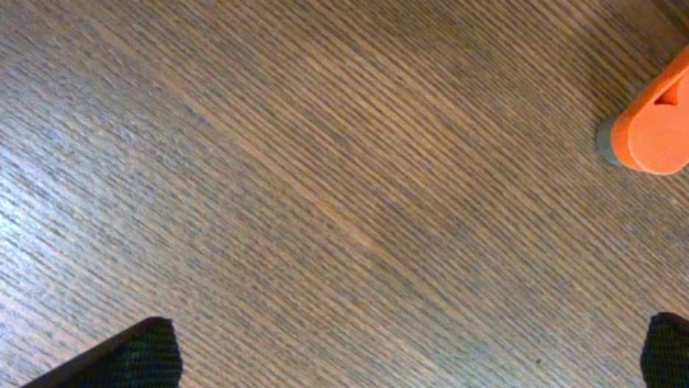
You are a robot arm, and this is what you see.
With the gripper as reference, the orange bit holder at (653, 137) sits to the right.
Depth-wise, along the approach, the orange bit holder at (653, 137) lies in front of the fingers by five centimetres.
